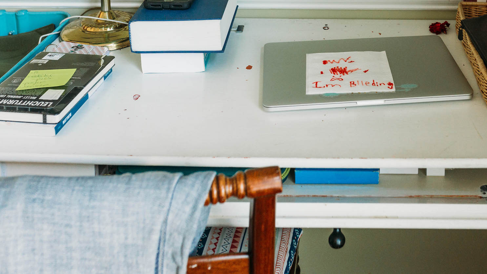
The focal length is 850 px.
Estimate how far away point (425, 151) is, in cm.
137.6
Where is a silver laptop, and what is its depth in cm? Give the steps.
Pixel: (405, 65)
Endpoints: (263, 77), (460, 71)
Apparent size = sqrt((460 - 263)^2 + (77 - 71)^2) = 197 px
Real size ≈ 36.7 cm
Depth = focal length * real size / apparent size = 850 * 36.7 / 197 = 158.4 cm
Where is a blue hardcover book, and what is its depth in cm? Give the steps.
Pixel: (188, 22)
Endpoints: (130, 44), (235, 3)
Apparent size = sqrt((235 - 130)^2 + (44 - 3)^2) = 113 px
Real size ≈ 21.3 cm
Depth = focal length * real size / apparent size = 850 * 21.3 / 113 = 160.2 cm
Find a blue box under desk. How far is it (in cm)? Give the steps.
Pixel: (335, 176)
Endpoints: (294, 175), (377, 177)
Apparent size = sqrt((377 - 294)^2 + (177 - 175)^2) = 83 px
Real size ≈ 14.0 cm
Depth = focal length * real size / apparent size = 850 * 14.0 / 83 = 143.4 cm
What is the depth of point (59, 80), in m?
1.506
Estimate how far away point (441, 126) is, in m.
1.445
